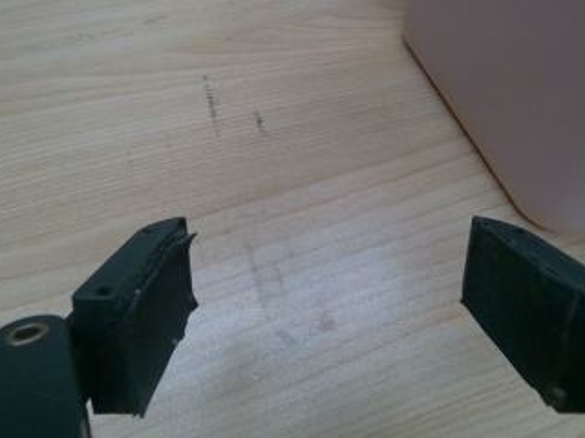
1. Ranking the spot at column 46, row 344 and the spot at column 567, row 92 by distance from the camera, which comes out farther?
spot at column 567, row 92
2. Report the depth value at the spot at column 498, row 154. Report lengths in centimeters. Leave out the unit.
17.5
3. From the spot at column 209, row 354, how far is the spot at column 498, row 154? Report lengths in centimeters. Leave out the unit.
14.8
